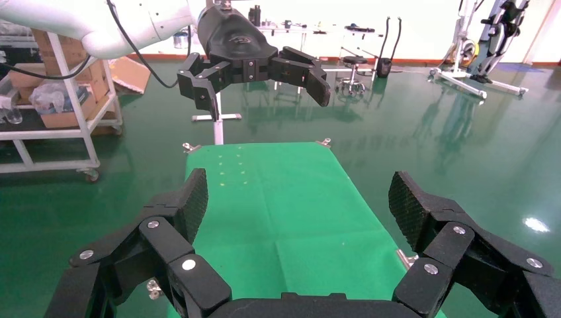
I'd like the distance from the camera to the spot at (212, 303).
Answer: 7.0 cm
Could you figure out which of the spot at (43, 236) and the spot at (24, 298) is farther away?
Answer: the spot at (43, 236)
Judging by depth only, is the spot at (55, 237) nearer to the viewer than the spot at (326, 50)?
Answer: yes
What's the range from the camera to the spot at (495, 220)?
Answer: 136.6 cm
What's the distance between the spot at (495, 220) and the spot at (55, 237)?
Answer: 193.7 cm
I'd like the distance from the camera to the spot at (331, 165).
Answer: 104.4 cm
Now find how far the spot at (331, 165) is from the spot at (43, 236).
Answer: 117.0 cm
